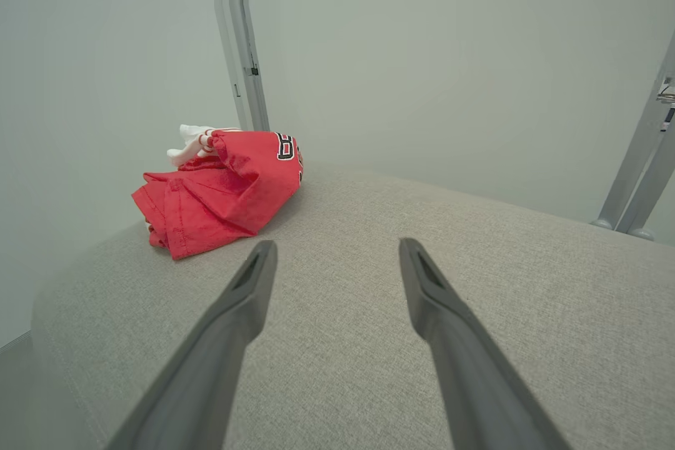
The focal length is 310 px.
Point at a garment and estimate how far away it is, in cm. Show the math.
Position in the image: (209, 204)
Edge pixels: (143, 213), (302, 160)
Size in the image = sqrt((302 - 143)**2 + (213 - 160)**2) = 168 px
True size ~ 21.0 cm
Distance from the camera = focal length * true size / size in the image = 310 * 21.0 / 168 = 38.8 cm
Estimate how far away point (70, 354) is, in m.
0.290
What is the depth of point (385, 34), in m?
0.692
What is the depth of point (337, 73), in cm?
81.4
